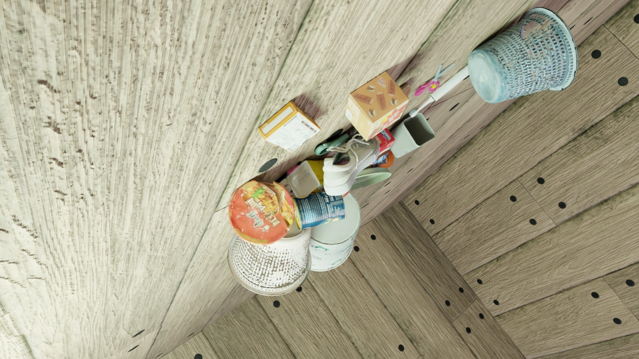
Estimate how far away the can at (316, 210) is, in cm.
104.8
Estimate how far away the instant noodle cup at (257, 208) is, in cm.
99.6
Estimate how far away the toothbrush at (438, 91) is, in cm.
130.6
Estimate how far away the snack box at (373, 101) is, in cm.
93.4
